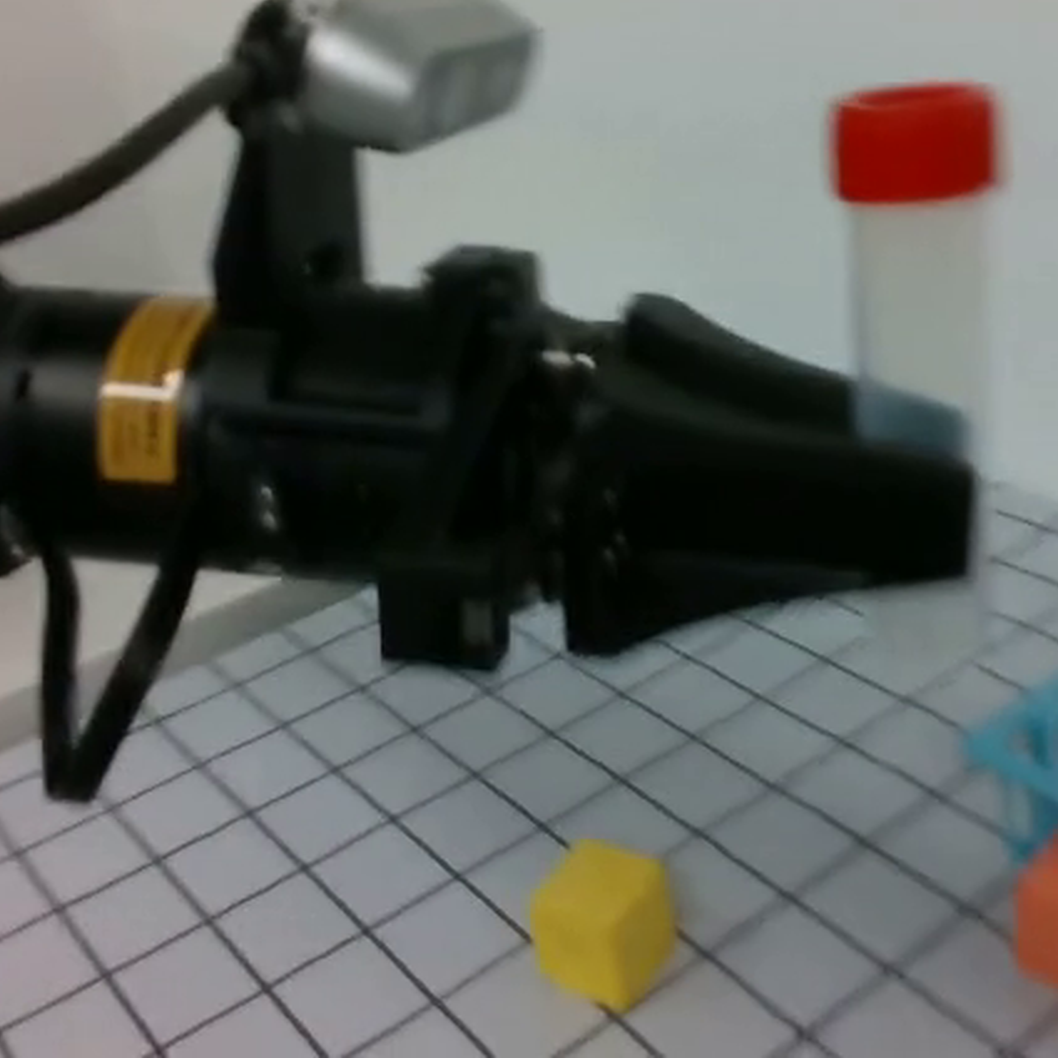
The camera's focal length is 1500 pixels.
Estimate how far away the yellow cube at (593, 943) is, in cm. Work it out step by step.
Real size: about 4.6 cm
Edges: (571, 993), (635, 852)
Size in pixels = sqrt((635 - 571)^2 + (993 - 852)^2) = 155 px
Depth = focal length * real size / size in pixels = 1500 * 4.6 / 155 = 44.5 cm
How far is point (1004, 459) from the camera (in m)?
0.723
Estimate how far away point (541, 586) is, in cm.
27.0
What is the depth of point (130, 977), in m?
0.499
